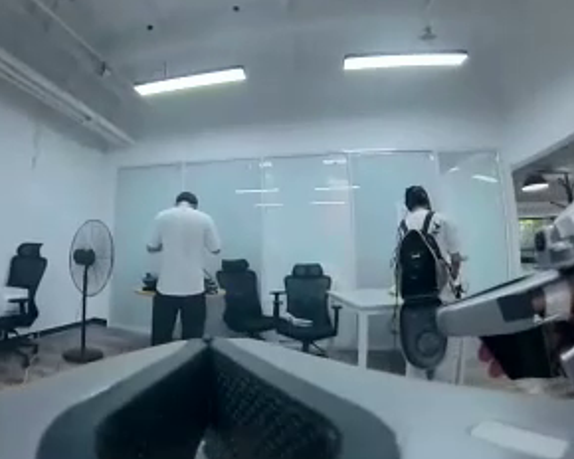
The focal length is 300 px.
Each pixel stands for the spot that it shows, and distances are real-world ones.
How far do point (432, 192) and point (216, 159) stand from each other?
118.91 inches

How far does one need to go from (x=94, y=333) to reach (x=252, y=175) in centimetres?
317.9

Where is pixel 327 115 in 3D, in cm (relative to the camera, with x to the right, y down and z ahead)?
(61.4, -158.6, 409.3)

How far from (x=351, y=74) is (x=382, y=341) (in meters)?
3.659

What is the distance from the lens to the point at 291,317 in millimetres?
3337

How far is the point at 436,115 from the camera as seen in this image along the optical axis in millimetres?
4012

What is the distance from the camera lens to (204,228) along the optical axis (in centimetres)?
249.8

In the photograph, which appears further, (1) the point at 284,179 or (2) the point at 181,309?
(1) the point at 284,179

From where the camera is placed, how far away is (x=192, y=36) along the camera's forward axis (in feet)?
9.895

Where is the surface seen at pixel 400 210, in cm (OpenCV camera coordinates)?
(151.1, -23.1, 398.7)

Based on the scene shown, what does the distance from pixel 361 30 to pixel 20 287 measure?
5.004 m

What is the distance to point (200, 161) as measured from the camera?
414.4cm

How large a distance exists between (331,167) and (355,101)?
102.6 cm

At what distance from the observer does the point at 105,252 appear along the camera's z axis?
287.0 centimetres

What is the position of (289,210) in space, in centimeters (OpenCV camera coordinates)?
(4.5, -25.1, 405.2)

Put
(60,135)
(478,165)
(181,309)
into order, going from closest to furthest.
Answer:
(181,309), (60,135), (478,165)

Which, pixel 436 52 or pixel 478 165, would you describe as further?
pixel 478 165

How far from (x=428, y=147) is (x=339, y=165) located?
1.274 m

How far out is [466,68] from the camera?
398.2cm

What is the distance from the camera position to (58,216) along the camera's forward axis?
3139 mm

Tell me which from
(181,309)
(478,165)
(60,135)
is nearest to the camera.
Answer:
(181,309)

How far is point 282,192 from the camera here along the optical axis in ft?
13.366

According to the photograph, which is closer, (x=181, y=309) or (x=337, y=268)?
(x=181, y=309)
